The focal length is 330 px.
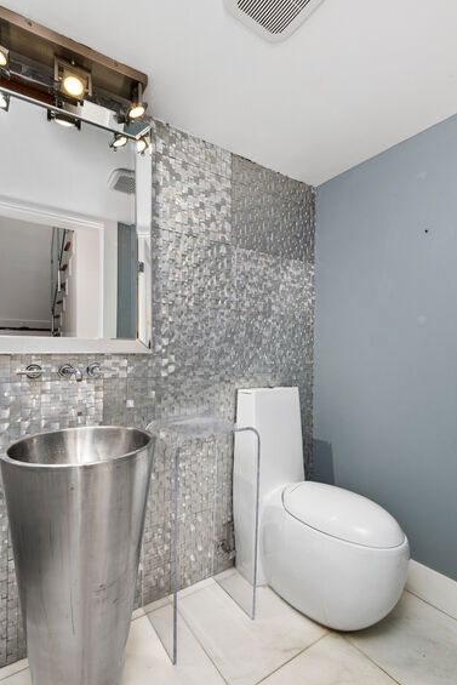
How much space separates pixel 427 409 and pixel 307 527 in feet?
2.67

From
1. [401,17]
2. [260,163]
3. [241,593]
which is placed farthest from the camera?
[260,163]

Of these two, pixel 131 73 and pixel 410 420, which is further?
pixel 410 420

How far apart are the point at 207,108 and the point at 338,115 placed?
601mm

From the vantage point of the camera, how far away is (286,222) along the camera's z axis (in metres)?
2.06

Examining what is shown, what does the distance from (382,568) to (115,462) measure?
107cm

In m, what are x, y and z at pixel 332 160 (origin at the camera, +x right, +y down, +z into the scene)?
(0.59, -1.02, 1.93)

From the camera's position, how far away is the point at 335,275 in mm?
2083

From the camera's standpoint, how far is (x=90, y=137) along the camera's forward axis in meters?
1.38

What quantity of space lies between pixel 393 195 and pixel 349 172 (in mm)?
357

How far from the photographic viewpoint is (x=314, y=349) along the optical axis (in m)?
2.18

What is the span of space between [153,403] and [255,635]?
1.06 m

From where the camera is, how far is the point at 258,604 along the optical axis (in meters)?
1.50

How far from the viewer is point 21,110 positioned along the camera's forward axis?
1242 mm

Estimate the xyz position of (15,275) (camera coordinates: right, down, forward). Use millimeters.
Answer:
(-794, -244, 1232)

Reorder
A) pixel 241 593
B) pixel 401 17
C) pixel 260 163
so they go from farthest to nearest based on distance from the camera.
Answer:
1. pixel 260 163
2. pixel 241 593
3. pixel 401 17

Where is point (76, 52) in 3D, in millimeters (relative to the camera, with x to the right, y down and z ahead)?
(-537, -1021, 1212)

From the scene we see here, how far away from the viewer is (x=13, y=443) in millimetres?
1079

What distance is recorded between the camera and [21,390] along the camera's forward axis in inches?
47.9

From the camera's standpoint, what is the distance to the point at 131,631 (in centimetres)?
135

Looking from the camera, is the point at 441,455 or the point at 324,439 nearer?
the point at 441,455

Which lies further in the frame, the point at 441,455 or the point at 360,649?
the point at 441,455

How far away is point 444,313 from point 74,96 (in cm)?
180
